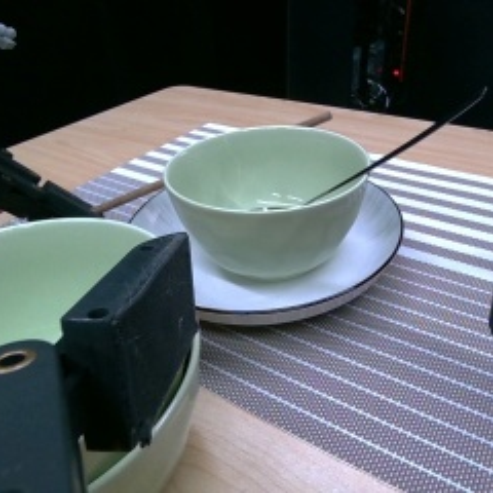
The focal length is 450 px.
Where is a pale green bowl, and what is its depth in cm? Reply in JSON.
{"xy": [251, 169], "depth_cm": 31.9}
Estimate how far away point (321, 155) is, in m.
0.304
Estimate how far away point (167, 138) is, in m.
0.502
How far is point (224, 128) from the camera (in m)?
0.520
